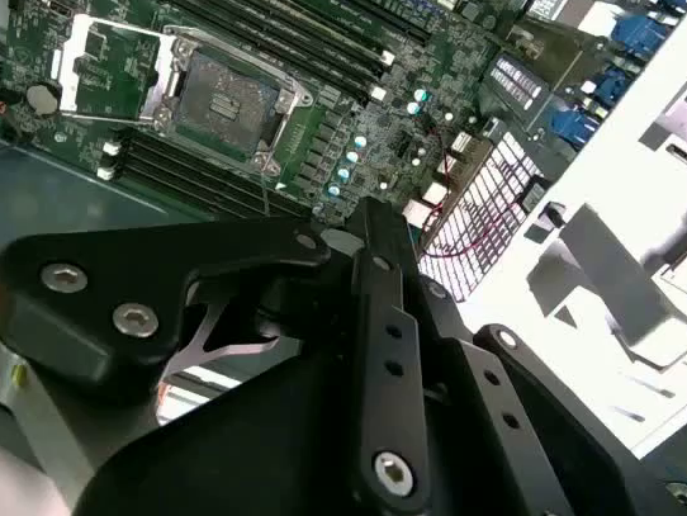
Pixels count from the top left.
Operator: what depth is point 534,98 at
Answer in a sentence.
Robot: Point 534,98 has a depth from the camera of 238 mm.
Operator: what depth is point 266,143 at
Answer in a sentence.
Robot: Point 266,143 has a depth from the camera of 349 mm.
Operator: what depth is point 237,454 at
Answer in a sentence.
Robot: Point 237,454 has a depth from the camera of 64 mm.
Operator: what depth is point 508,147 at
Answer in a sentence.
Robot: Point 508,147 has a depth from the camera of 293 mm.
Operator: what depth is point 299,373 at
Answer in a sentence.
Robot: Point 299,373 has a depth from the camera of 83 mm.
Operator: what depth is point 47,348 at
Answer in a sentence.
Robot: Point 47,348 has a depth from the camera of 68 mm.
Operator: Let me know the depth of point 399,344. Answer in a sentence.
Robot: Point 399,344 lies at roughly 90 mm from the camera.
